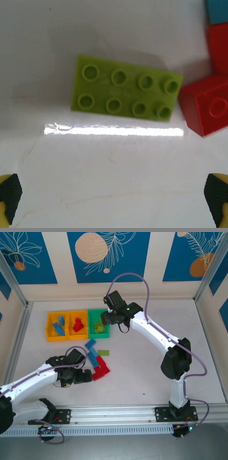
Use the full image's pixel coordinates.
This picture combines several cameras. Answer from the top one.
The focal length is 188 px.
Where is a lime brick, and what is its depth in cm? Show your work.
Position in the image: (125, 89)
Opposite edges: (73, 82), (176, 97)
Span in the image = sqrt((176 - 73)^2 + (97 - 82)^2) = 104 px
Real span ≈ 6.2 cm
Distance = focal length * real span / span in the image = 188 * 6.2 / 104 = 11.2 cm
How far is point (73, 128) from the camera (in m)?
0.130
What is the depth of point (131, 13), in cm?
11.2
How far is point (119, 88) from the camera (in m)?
0.106
